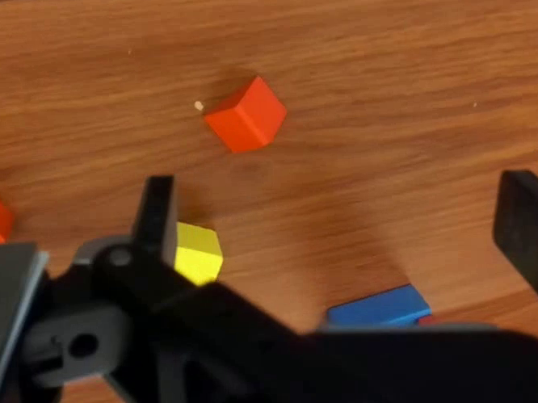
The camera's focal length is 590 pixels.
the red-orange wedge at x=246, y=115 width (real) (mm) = 39
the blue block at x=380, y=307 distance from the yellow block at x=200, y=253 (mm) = 134
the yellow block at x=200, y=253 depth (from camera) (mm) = 325
